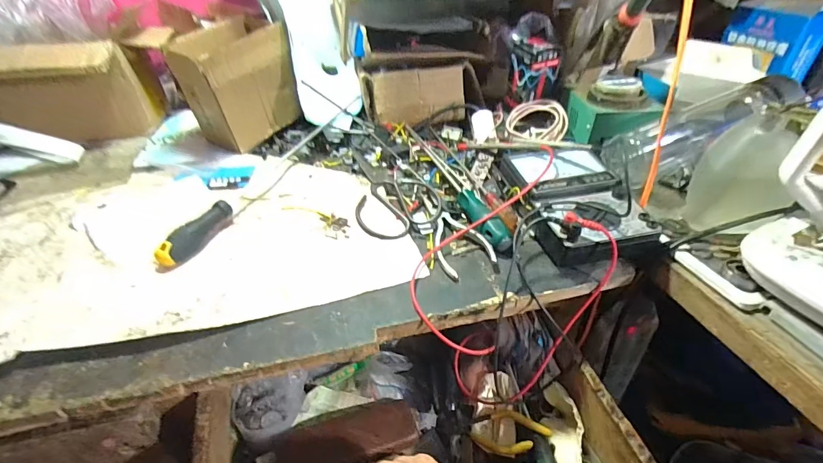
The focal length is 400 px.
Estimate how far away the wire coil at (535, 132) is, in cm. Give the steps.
Opposite edges: (504, 120), (568, 122)
Real span across the view: about 9.5 cm
Span in pixels = sqrt((568 - 504)^2 + (122 - 120)^2) = 64 px
Depth = focal length * real span / span in pixels = 400 * 9.5 / 64 = 59.4 cm
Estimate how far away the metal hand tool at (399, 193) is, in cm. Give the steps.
Opposite edges: (354, 158), (442, 199)
Real span across the view: about 12.6 cm
Span in pixels = sqrt((442 - 354)^2 + (199 - 158)^2) = 97 px
Depth = focal length * real span / span in pixels = 400 * 12.6 / 97 = 52.0 cm
